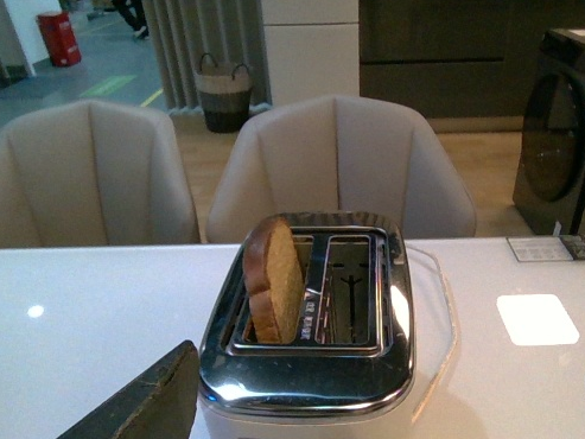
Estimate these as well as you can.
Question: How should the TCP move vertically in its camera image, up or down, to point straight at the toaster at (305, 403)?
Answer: To aim directly at the toaster at (305, 403), the end effector must shift, in its own camera frame, down.

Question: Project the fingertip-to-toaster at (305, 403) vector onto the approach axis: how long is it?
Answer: To be level with the toaster at (305, 403), the gripper must still advance 126 millimeters.

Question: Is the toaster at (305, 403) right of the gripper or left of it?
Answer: To bring the tool in line with the toaster at (305, 403), nudge it left.

